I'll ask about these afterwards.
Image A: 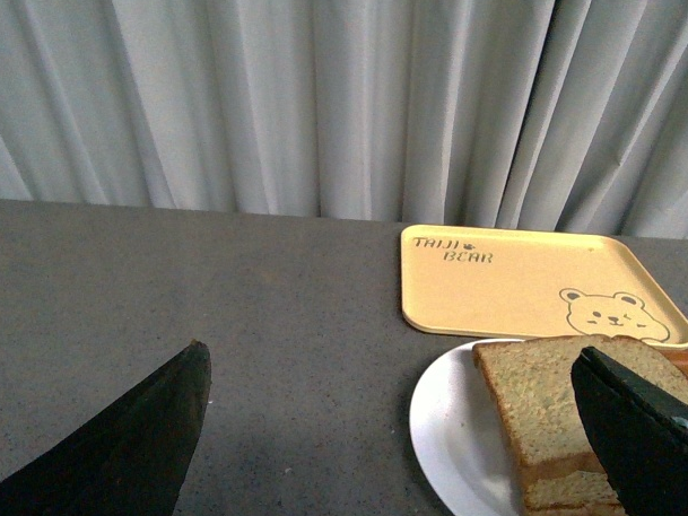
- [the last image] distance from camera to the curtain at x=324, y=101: 24 in
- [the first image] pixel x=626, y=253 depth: 24 in
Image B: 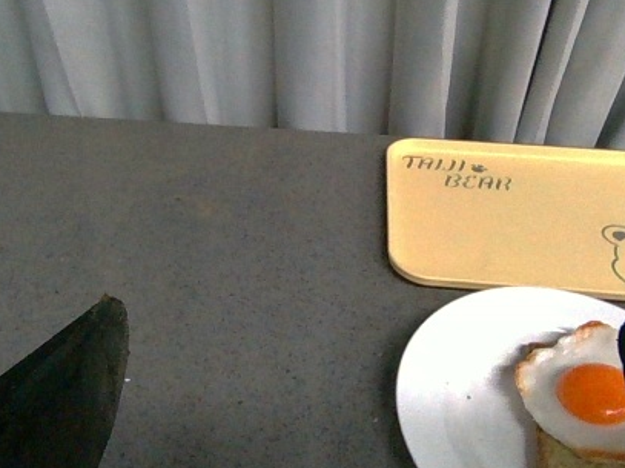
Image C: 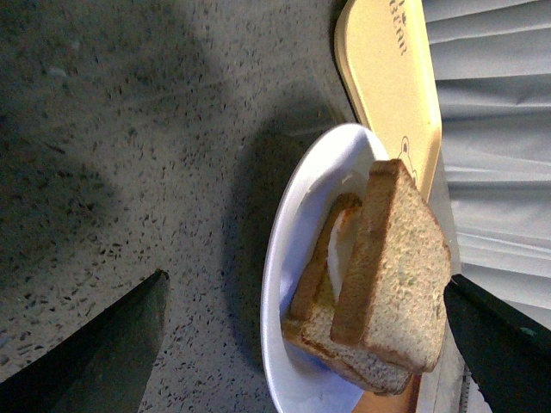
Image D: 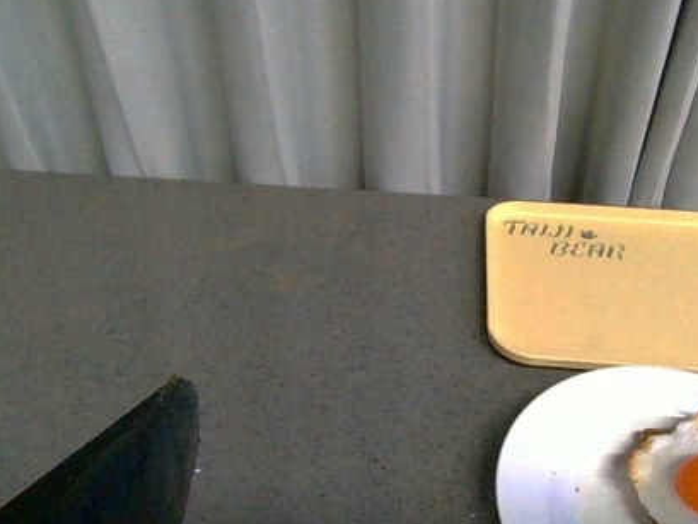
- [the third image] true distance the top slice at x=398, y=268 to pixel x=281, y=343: 3 in
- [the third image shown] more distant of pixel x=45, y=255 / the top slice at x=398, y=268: The top slice at x=398, y=268
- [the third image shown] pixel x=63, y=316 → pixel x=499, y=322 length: 5 in
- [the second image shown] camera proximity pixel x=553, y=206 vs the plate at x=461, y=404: The plate at x=461, y=404
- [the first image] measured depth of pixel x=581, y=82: 21 in
